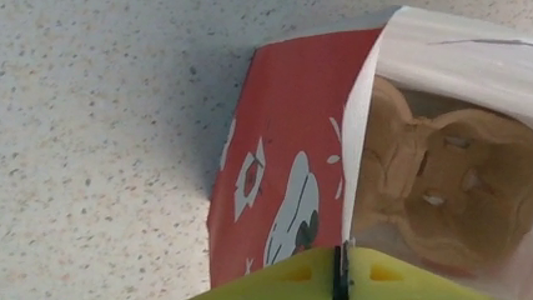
Prompt: Horizontally speaking, is the cardboard cup carrier right of the tool tip? (Y/N)
Response: Y.

Prompt: The cardboard cup carrier: still ahead of the fingertips after they advance 16 centimetres in the direction they face? (Y/N)
Response: Y.

